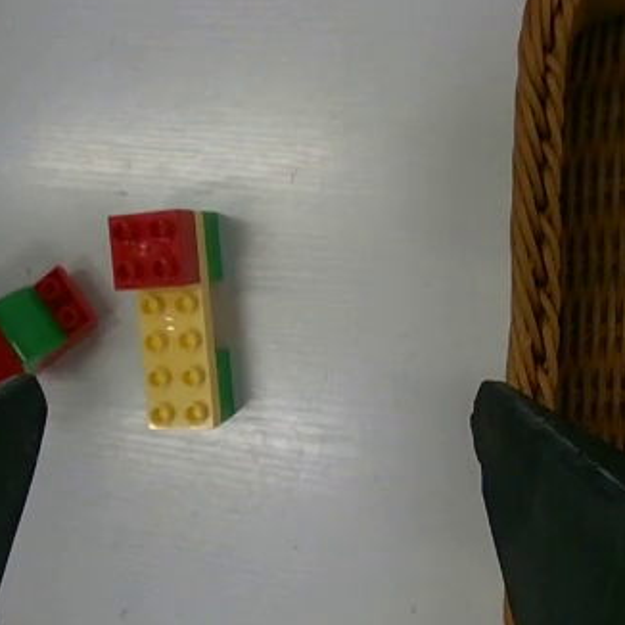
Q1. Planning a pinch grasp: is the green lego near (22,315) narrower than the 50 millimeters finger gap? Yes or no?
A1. yes

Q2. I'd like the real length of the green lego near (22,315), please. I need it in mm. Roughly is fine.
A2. around 34 millimeters

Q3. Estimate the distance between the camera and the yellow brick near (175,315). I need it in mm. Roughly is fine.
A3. around 325 millimeters

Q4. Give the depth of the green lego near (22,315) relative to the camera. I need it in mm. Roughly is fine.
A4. around 345 millimeters

